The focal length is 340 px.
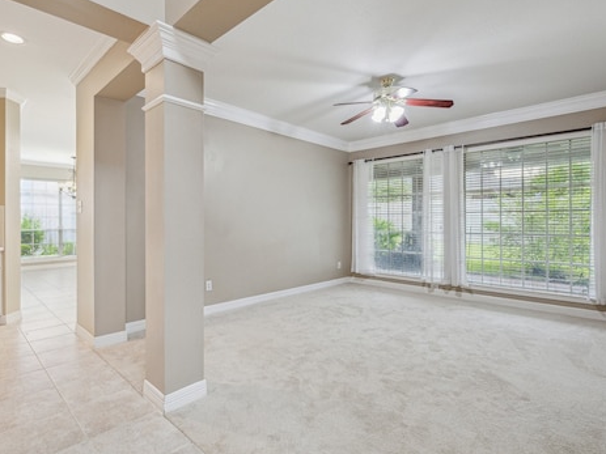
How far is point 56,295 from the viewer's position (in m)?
5.24

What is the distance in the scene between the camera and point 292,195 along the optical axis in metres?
5.47

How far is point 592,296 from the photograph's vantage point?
447cm

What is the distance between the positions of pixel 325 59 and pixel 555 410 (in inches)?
124

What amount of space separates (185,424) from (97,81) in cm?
292

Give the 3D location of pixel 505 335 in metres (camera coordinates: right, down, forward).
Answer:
(2.06, 1.12, 3.80)

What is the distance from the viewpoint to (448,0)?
2.40 meters

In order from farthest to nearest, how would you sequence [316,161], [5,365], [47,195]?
1. [47,195]
2. [316,161]
3. [5,365]

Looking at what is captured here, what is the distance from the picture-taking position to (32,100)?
3.84m

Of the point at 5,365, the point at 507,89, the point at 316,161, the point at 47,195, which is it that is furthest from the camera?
the point at 47,195

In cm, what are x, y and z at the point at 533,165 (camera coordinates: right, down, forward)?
(305, -84, 493)

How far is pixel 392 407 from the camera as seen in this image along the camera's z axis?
2304 millimetres

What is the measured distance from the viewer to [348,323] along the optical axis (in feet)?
13.3

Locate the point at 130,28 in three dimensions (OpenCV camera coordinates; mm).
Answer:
(-1084, -1244, 1989)

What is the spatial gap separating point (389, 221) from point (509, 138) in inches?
82.7

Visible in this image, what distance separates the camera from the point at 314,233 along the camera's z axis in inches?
233

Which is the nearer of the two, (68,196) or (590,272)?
(590,272)

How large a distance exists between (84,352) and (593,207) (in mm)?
5825

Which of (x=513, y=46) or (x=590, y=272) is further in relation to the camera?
(x=590, y=272)

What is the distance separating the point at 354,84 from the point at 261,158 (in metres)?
1.76

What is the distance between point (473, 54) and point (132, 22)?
9.34 ft

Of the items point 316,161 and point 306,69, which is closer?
point 306,69

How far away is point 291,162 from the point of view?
5.43 meters
